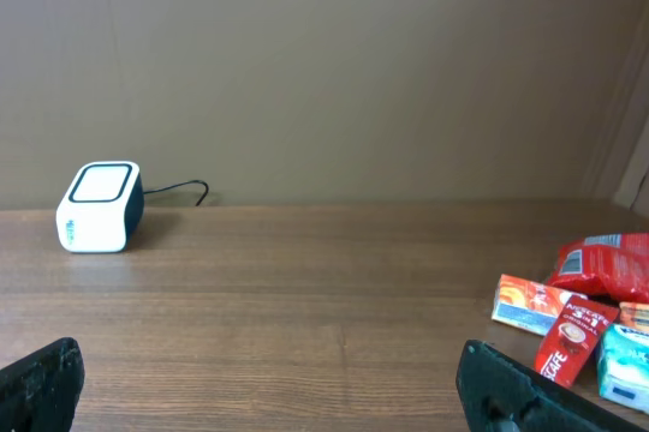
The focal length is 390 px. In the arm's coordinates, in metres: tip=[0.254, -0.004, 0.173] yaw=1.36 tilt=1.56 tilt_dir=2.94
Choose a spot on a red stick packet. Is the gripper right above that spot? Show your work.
Red stick packet: pixel (584, 318)
Where the gripper would land: below the image
Error right in the image ~ 0.262 m
Error up in the image ~ 0.191 m
Image right, in the arm's axes = (cos(yaw), sin(yaw)) = (cos(1.36), sin(1.36)) = (0.209, 0.978)
Image up, in the arm's axes = (-sin(yaw), cos(yaw)) = (-0.978, 0.209)
Move = error right * image right + error up * image up = 0.262 * (0.209, 0.978) + 0.191 * (-0.978, 0.209) = (-0.132, 0.296) m
Goal = tip + move = (0.254, -0.004) + (-0.132, 0.296) = (0.122, 0.292) m
Distance to move = sqrt((-0.132)**2 + 0.296**2) = 0.324 m
Lined up (within 0.02 m)? 0.324 >= 0.02, so no
